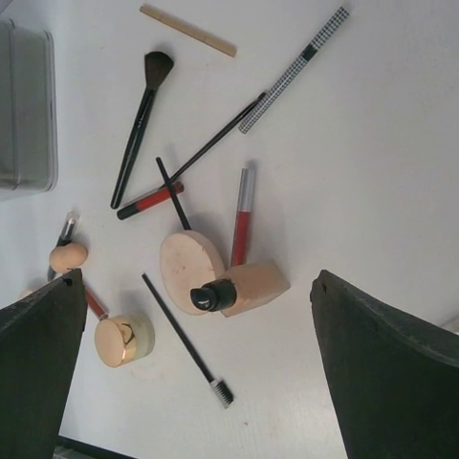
### Give me the side offset to the small beige bottle, measured from the fingertips. In inches, please.
Right 1.6 inches

### How far in front of the tool tip does the lid at (215, 295) sit along the gripper's pointing direction, ignoring sideways offset (inches)?
Around 2.9 inches

### how far from the round compact at (192, 267) are the gripper tips right now
In inches, please.
Around 10.4 inches

### Operator check: the lid at (215, 295) left or right of TCP?
Right

### Given the gripper's current pointing direction, how far ahead of the fingertips is the small beige bottle (inches)?
Around 3.7 inches

